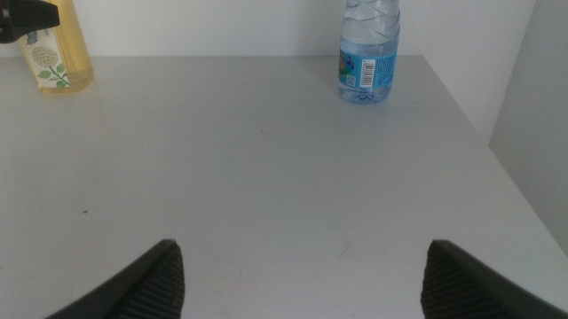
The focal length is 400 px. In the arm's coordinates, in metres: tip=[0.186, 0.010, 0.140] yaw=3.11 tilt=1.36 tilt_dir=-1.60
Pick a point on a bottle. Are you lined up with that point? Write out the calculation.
Bottle: at (369, 30)
Where the gripper would land if it went straight down: below the image
Offset right in the image ≈ 0.083 m
Offset up in the image ≈ 0.353 m
Image right, in the arm's axes = (cos(yaw), sin(yaw)) = (cos(3.11), sin(3.11)) = (-1.000, 0.032)
Image up, in the arm's axes = (-sin(yaw), cos(yaw)) = (-0.032, -1.000)
Move = offset right · image right + offset up · image up = 0.083 · (-1.000, 0.032) + 0.353 · (-0.032, -1.000) = (-0.094, -0.350) m
New position = tip + move = (0.186, 0.010) + (-0.094, -0.350) = (0.092, -0.340) m
Length of the move = √((-0.094)² + (-0.350)²) = 0.362 m
Lined up (within 0.02 m)? 0.362 ≥ 0.02, so no
